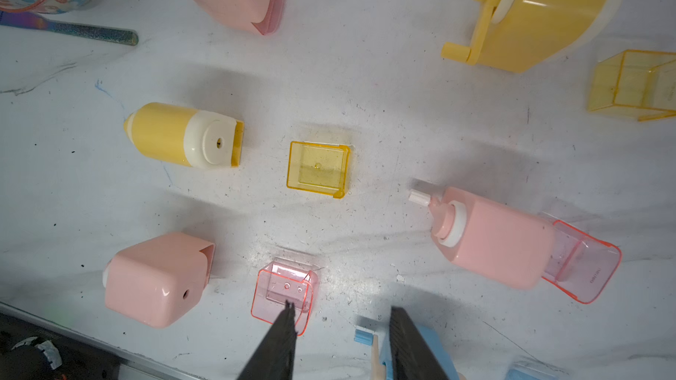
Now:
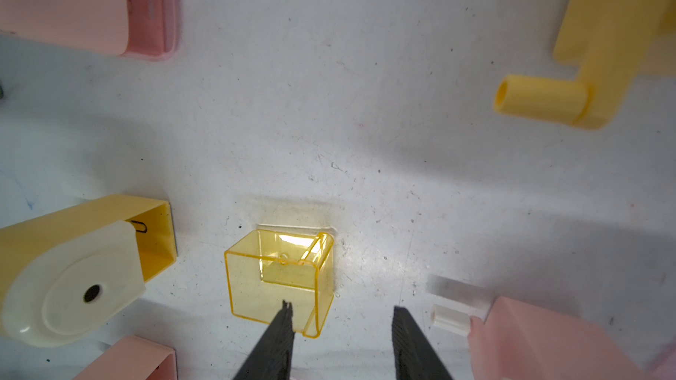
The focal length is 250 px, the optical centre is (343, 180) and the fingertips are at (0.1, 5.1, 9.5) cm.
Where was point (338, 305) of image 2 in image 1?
[349, 200]
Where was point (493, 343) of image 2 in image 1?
[445, 213]
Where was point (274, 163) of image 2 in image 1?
[321, 102]
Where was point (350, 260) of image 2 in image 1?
[361, 167]
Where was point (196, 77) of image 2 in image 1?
[282, 48]
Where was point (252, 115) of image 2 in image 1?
[313, 73]
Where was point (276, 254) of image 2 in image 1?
[312, 163]
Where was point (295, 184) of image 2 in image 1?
[332, 116]
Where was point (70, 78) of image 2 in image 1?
[195, 39]
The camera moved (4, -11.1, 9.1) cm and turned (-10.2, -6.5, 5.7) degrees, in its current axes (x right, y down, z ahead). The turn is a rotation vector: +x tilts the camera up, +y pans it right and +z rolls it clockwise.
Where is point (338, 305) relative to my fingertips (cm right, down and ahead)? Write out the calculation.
Match in image 1: (349, 200)
Lens distortion: small
Without the rotation = (349, 200) rotated by (10.2, 6.5, -5.7) degrees = (377, 153)
Shift in y = 153 - 305 = -152 px
Pixels from centre = 153 - 180 = -27 px
Depth = (focal length × move down - pixels from centre × move ahead) / shift = (250 × (-11.1) - (-27) × 9.1) / (-152) = (-2775 - (-245.7)) / (-152) = -2529.3 / (-152) = 16.6 cm
Right of the camera ≈ -0.4 cm
Down from the camera ≈ 7.8 cm
From the fingertips = (right, down, depth) - fingertips = (-0.4, 7.8, 16.6) - (0.1, 5.1, 9.5) = (-0.5, 2.7, 7.1) cm
Between the fingers? no
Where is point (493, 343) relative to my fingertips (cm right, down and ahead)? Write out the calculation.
Match in image 1: (445, 213)
Lens distortion: small
Without the rotation = (445, 213) rotated by (10.2, 6.5, -5.7) degrees = (480, 157)
Shift in y = 157 - 343 = -186 px
Pixels from centre = 157 - 180 = -23 px
Depth = (focal length × move down - pixels from centre × move ahead) / shift = (250 × (-11.1) - (-23) × 9.1) / (-186) = (-2775 - (-209.3)) / (-186) = -2565.7 / (-186) = 13.8 cm
Right of the camera ≈ 8.3 cm
Down from the camera ≈ 8.4 cm
From the fingertips = (right, down, depth) - fingertips = (8.3, 8.4, 13.8) - (0.1, 5.1, 9.5) = (8.2, 3.3, 4.3) cm
Between the fingers? no
